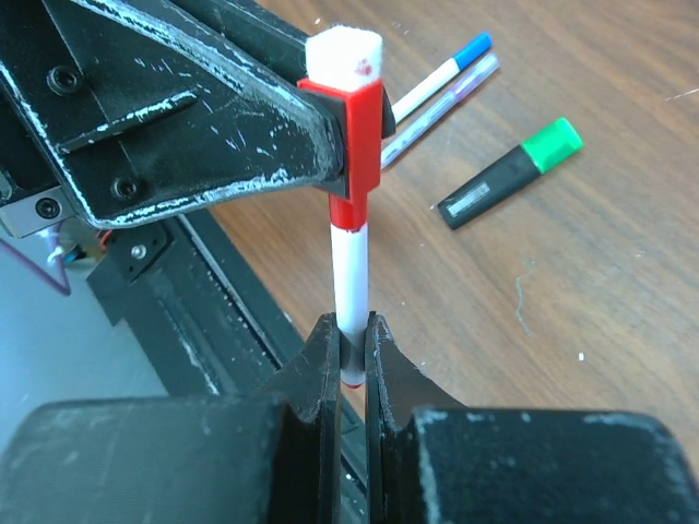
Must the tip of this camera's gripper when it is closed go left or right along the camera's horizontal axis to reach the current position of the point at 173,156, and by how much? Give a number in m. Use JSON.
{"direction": "left", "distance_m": 0.045}

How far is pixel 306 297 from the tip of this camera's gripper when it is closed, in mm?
227

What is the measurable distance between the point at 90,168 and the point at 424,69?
29.6cm

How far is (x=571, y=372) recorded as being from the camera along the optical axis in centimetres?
29.6

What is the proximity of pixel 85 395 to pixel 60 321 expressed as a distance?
90 mm

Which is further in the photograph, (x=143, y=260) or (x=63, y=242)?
(x=63, y=242)

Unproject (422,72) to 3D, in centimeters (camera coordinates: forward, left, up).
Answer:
(34.6, -5.2, 15.9)

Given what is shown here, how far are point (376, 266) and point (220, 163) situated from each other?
25.9cm

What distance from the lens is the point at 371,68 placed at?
0.257ft

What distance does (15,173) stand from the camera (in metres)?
0.113

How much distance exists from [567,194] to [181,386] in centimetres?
37.3

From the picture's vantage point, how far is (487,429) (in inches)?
1.30

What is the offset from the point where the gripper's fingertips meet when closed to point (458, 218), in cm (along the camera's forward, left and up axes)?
(16.8, -7.5, 5.5)

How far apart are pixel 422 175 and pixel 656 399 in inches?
8.85

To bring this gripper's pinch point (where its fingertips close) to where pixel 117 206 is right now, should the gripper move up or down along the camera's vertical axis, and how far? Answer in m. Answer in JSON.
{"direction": "up", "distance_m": 0.035}

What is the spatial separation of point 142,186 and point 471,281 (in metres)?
0.253

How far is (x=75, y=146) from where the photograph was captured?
4.25 inches

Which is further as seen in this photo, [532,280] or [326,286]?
[326,286]

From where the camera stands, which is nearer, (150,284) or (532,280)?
(532,280)

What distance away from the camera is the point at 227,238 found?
0.405 m

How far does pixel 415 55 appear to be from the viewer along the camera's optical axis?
34.9cm

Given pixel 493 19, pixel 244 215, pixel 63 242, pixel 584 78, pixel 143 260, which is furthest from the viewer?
pixel 63 242

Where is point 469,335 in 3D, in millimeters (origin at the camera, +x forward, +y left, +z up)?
(322, -83, -50)

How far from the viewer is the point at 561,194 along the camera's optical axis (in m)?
0.304

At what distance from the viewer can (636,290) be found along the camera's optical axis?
28.5cm

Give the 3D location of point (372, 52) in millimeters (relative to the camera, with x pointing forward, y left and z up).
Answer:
(77, -3, 39)

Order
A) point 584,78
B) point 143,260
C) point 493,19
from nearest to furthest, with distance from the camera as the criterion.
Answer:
point 584,78, point 493,19, point 143,260
